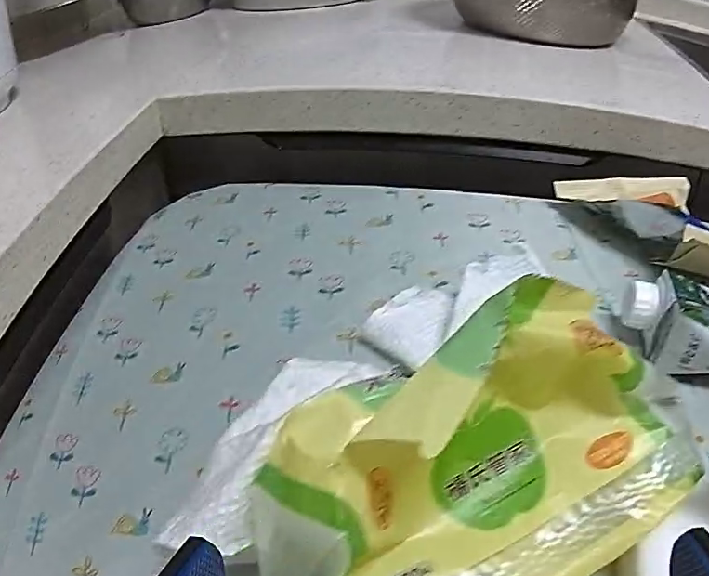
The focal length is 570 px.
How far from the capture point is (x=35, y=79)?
24.38 inches

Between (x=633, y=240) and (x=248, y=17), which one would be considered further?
(x=248, y=17)

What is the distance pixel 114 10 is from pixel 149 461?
0.871m

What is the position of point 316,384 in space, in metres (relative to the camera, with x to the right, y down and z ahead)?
(-0.015, 0.036, 0.218)

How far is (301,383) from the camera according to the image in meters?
0.219

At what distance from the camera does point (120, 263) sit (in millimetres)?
413

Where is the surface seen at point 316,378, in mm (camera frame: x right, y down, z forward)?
(-15, 35, 221)

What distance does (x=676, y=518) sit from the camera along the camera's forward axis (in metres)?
0.185

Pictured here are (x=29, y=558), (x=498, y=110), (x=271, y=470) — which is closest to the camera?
(x=271, y=470)

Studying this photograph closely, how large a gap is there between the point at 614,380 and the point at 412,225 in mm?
243

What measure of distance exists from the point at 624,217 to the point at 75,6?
0.895 metres

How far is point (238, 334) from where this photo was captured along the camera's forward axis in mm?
338

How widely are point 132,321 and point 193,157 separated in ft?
0.696

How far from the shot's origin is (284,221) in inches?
17.10

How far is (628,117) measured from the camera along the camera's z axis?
428 millimetres

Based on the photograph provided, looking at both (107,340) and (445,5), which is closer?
(107,340)

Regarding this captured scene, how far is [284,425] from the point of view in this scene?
17.7 cm

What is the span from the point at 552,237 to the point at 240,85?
0.295 m

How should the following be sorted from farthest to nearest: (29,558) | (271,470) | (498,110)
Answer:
1. (498,110)
2. (29,558)
3. (271,470)

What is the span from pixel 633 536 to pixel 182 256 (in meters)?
0.347

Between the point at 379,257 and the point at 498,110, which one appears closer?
the point at 379,257

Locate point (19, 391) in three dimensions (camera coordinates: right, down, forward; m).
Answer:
(-0.212, 0.055, 0.311)

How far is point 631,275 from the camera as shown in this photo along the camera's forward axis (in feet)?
1.181
